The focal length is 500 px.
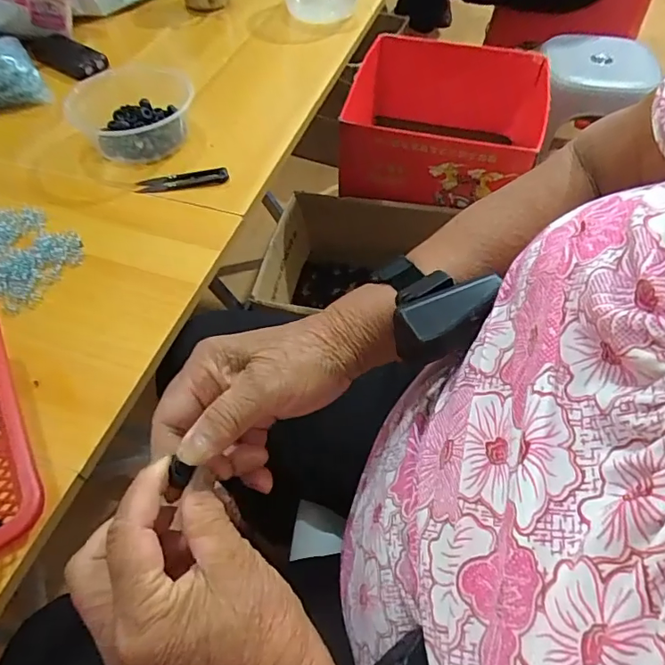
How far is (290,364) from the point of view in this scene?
27.2 cm

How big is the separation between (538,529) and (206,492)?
0.168 meters

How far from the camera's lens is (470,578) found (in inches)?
7.74

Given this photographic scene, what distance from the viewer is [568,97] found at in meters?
1.125

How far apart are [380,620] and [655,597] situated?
17.7 centimetres

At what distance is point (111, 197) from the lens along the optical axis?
54.9 centimetres

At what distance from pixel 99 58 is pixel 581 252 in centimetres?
74.3

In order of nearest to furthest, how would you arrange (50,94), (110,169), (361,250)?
(110,169) → (50,94) → (361,250)

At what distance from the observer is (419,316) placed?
267 mm

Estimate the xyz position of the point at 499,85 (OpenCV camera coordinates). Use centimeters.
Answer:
(35.8, -53.0, 107.1)

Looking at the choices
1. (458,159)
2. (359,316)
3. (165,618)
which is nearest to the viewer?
(165,618)

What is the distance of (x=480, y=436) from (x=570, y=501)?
0.054 metres

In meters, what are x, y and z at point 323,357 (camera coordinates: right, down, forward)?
(-0.005, 0.014, 0.283)

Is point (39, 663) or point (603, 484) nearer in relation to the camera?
point (603, 484)

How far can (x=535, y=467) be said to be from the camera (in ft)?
0.564

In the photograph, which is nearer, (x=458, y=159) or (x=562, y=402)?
(x=562, y=402)

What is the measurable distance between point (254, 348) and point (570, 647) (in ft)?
0.629

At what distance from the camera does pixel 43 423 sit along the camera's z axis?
1.294ft

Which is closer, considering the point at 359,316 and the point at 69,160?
the point at 359,316

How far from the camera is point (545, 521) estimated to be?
16.8 cm

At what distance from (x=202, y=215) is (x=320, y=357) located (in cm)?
31.9

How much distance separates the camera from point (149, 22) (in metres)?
0.792

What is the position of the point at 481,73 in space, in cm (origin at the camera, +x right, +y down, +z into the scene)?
(31.3, -54.4, 104.9)
